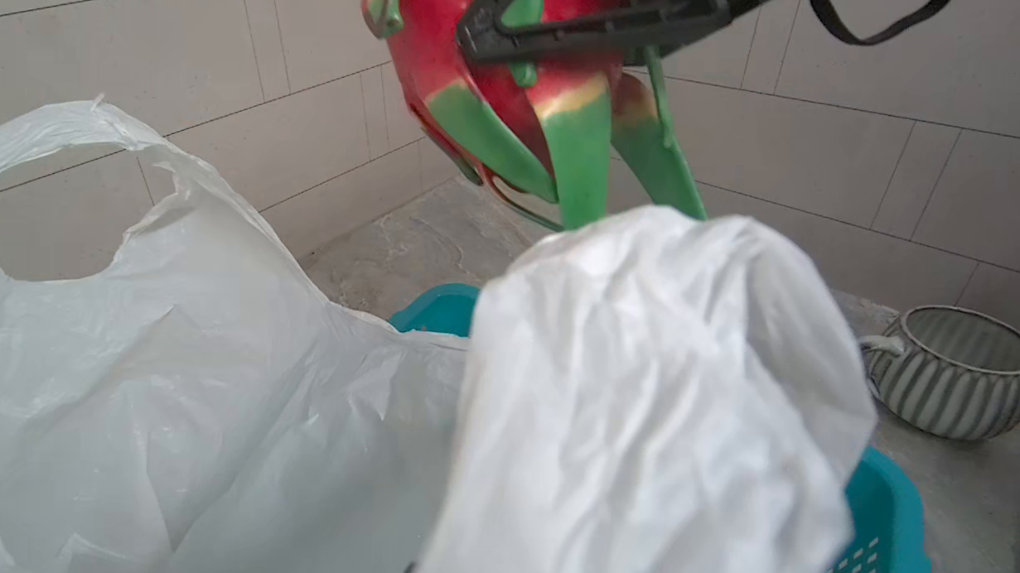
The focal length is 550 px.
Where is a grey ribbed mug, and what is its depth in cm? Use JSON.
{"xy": [951, 368], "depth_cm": 44.6}
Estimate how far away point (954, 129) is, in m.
0.571
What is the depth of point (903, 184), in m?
0.619
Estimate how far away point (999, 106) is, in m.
0.542
